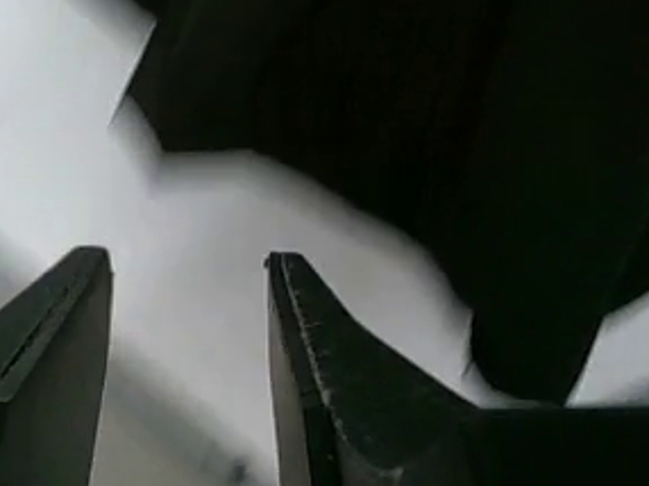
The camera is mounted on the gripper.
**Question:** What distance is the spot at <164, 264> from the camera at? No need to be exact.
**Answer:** 12 inches

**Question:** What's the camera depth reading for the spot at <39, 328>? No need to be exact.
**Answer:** 4 inches

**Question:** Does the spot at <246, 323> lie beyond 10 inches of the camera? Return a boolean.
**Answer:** false

